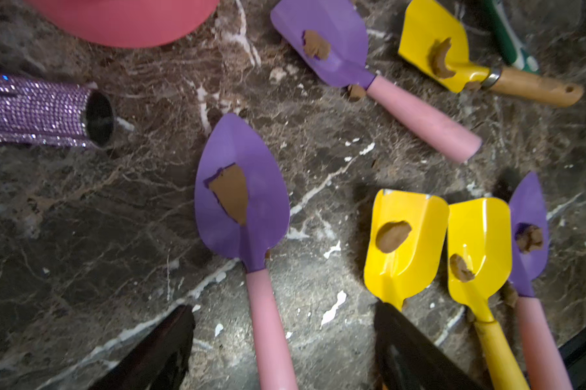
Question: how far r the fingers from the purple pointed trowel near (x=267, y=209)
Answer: 8.9 cm

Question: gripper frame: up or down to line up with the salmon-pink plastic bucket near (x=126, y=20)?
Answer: up

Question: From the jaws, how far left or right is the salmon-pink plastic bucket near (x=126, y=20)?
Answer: 10.1 cm to the left

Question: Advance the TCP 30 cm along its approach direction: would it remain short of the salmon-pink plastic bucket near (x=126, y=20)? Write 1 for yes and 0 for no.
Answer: 0

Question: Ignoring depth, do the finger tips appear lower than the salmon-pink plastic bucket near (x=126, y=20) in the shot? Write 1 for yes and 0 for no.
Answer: 1

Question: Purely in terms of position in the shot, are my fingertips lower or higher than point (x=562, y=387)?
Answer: higher

